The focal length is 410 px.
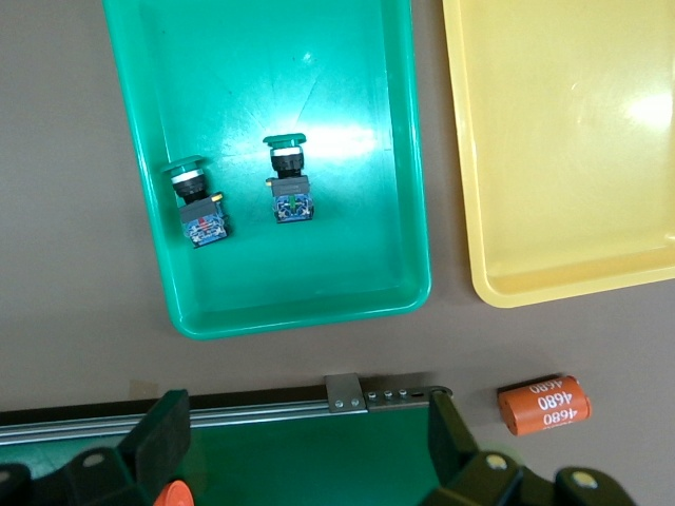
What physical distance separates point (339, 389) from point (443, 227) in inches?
7.56

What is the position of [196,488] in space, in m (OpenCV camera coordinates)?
(-0.132, 0.215, 0.371)

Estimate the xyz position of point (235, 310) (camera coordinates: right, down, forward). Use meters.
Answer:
(-0.105, 0.056, 0.410)

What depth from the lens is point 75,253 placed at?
1.286 feet

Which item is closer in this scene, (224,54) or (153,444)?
(153,444)

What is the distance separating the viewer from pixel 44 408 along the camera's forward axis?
0.420 m

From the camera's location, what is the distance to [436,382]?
0.442 m

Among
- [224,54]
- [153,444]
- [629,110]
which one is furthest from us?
[629,110]

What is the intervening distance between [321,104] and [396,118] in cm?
7.1

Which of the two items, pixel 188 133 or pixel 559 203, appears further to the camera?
pixel 559 203

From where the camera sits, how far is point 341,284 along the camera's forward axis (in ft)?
1.361

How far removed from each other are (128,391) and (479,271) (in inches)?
14.93

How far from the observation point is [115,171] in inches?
14.95

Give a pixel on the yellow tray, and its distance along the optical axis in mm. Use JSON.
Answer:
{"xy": [559, 158], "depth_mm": 401}

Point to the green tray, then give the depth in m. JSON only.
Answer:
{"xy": [317, 63], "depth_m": 0.372}

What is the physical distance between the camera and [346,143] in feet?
1.275

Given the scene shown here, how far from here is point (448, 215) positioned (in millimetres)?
407

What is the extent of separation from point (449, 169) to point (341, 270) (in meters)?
0.146

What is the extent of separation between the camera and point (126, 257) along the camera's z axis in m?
0.396
